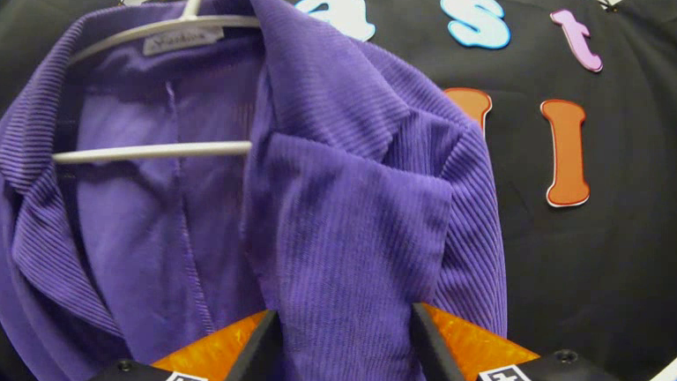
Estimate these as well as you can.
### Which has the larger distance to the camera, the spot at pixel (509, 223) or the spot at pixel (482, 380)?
the spot at pixel (509, 223)

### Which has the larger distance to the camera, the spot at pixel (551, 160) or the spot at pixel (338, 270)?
the spot at pixel (551, 160)

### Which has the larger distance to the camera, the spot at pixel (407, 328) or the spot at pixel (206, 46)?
the spot at pixel (206, 46)

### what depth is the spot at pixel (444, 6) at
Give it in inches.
23.8 inches

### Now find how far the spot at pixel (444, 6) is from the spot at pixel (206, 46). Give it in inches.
30.4 inches

